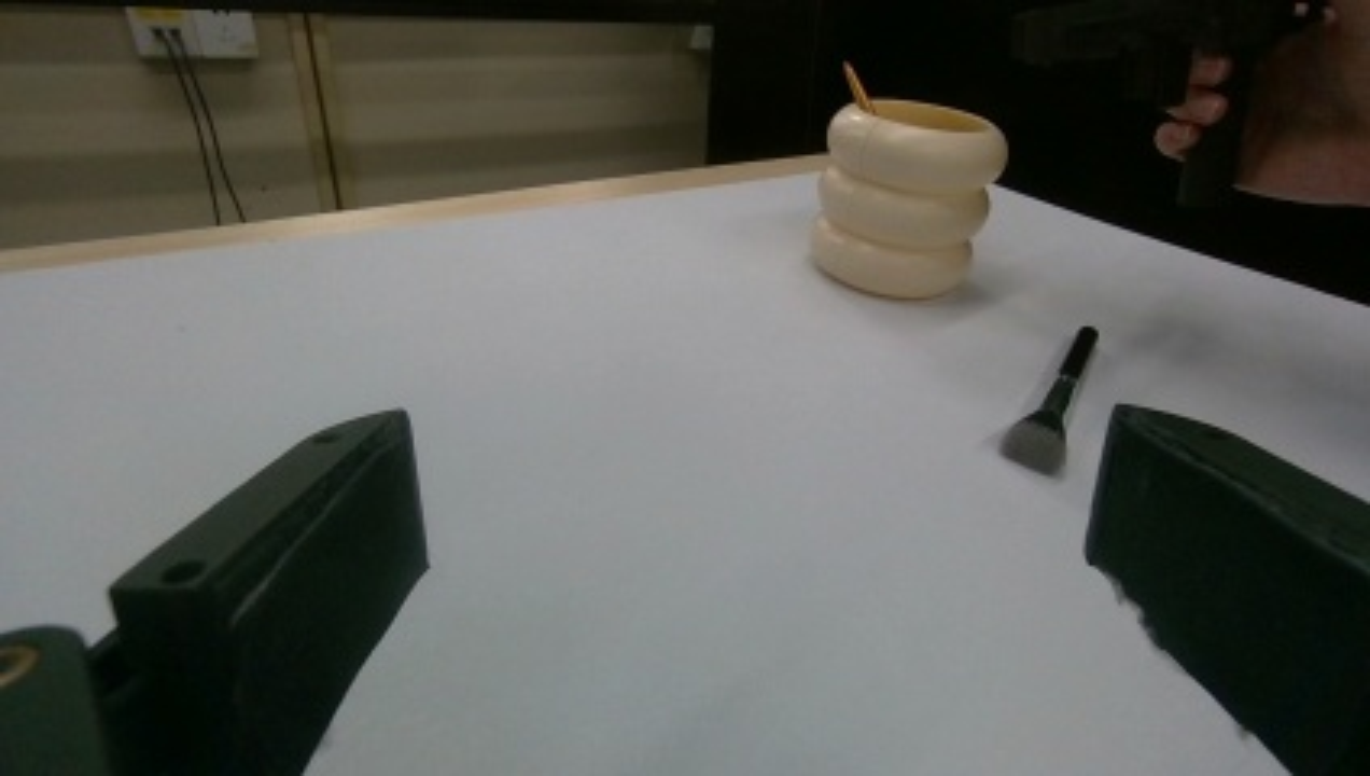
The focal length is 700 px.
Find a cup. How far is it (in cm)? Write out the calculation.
Location: (919, 153)
Edges: (819, 185), (988, 213)
Apparent span = √((988 - 819)² + (213 - 185)²) = 171 px
Real span ≈ 9.8 cm
Distance = focal length · real span / apparent span = 700 · 9.8 / 171 = 40.1 cm
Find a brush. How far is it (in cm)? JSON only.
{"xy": [1035, 441], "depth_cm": 28.9}
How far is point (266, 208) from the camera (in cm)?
136.9
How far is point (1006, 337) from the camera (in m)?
0.39
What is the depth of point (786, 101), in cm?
142.0
